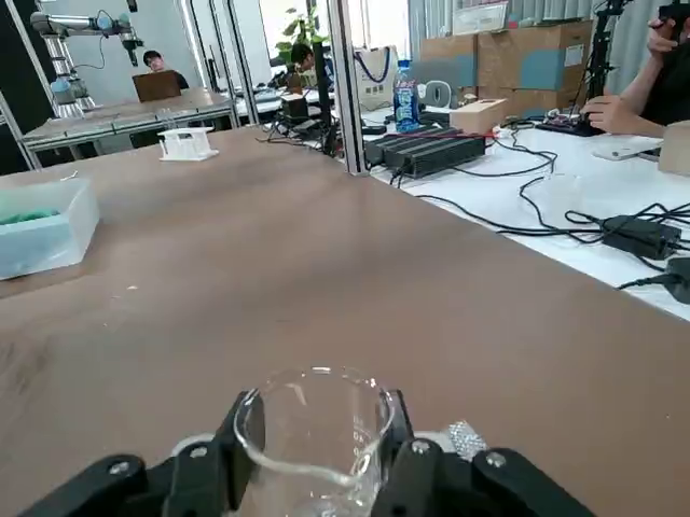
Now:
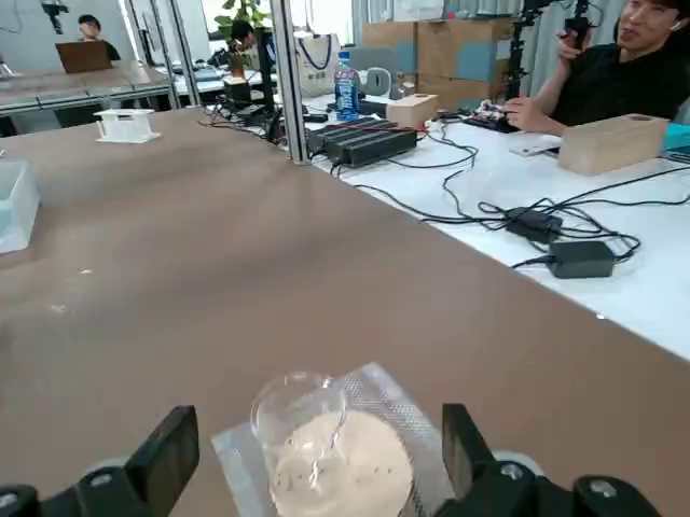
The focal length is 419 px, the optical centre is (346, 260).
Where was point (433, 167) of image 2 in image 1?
[506, 175]
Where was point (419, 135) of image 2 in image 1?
[488, 141]
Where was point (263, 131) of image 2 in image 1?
[319, 145]
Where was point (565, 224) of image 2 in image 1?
[684, 235]
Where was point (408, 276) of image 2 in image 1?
[486, 297]
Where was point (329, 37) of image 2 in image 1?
[387, 49]
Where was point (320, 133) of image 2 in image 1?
[379, 142]
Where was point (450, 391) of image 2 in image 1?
[555, 451]
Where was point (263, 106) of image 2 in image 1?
[320, 120]
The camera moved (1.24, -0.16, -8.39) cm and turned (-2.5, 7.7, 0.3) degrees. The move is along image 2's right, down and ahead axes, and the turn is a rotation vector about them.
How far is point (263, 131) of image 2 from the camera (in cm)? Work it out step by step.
Same point in image 1: (319, 145)
Lens distortion: small
With the camera's turn undone = (319, 145) rotated by (2.5, -7.7, -0.3) degrees = (260, 123)
Shift in y = 123 − 131 = -8 px, too small to triangulate
Depth ≈ 150.1 cm
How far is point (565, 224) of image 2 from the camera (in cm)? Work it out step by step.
Same point in image 1: (684, 235)
Lens distortion: small
With the camera's turn undone = (684, 235) rotated by (2.5, -7.7, -0.3) degrees = (600, 218)
Shift in x = 600 − 565 = 35 px
Pixels from centre = 600 − 346 = 254 px
Depth = (focal length × move right − pixels from centre × move ahead) ÷ shift = (419 × 1.24 − 254 × (-8.39)) ÷ 35 = (519.56 − (-2131.06)) ÷ 35 = 2650.62 ÷ 35 = 75.7 cm
